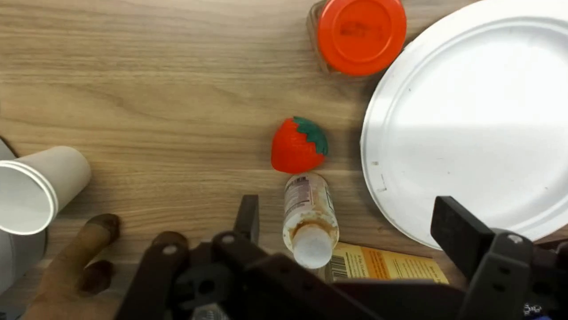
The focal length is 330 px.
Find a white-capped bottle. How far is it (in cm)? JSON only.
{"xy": [310, 232], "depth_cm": 21.9}
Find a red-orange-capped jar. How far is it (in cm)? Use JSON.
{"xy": [356, 27], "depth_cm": 15.9}
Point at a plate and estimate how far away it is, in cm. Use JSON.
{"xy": [464, 137], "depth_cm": 28.4}
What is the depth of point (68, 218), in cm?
33.0
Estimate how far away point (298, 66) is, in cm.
27.0
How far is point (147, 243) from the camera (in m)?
0.337
